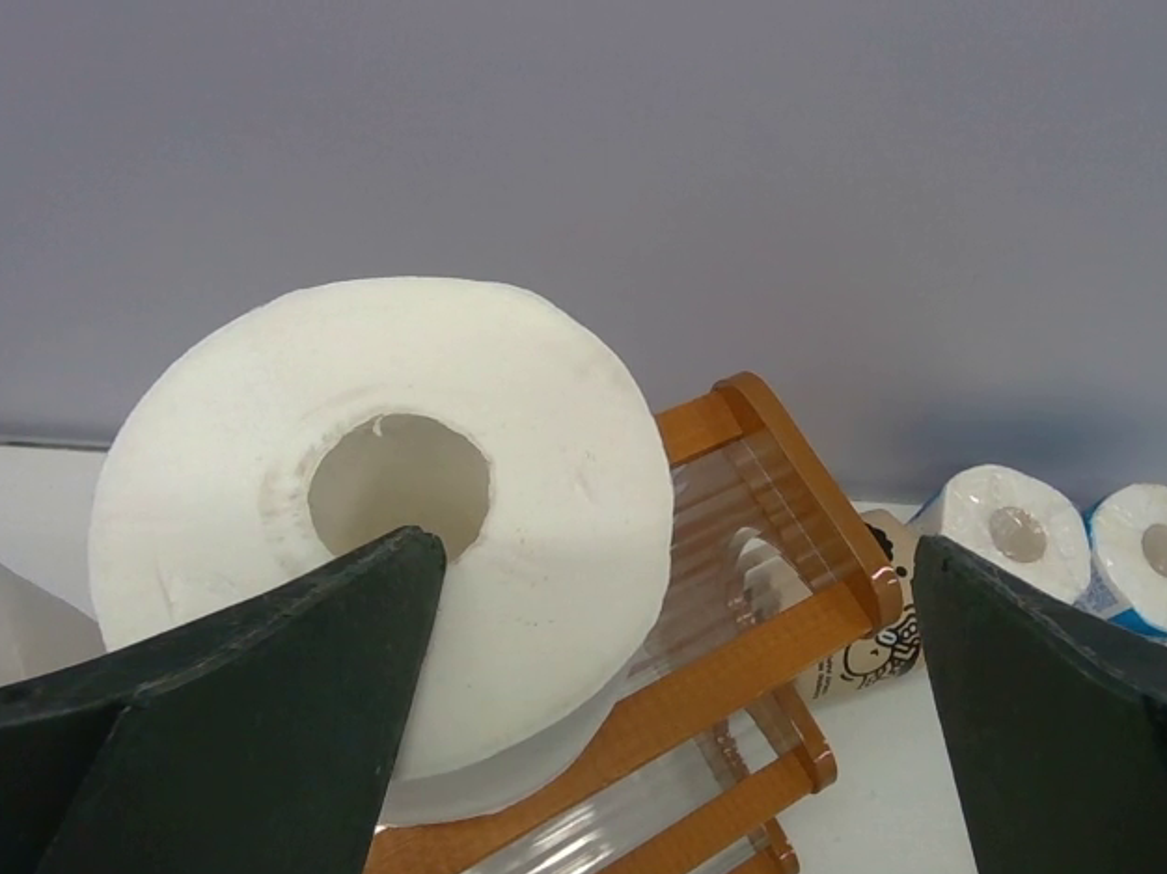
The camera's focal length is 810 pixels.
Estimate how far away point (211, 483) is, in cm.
14.8
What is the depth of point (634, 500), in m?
0.170
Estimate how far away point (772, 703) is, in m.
0.383
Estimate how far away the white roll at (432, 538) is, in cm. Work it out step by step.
Physical size ≈ 10.6 cm
Opposite edges: (166, 372), (627, 661)
Size in the image = √((627 − 166)² + (661 − 372)²) = 544 px
Depth = focal length × physical size ÷ size in the image = 810 × 10.6 ÷ 544 = 15.8 cm
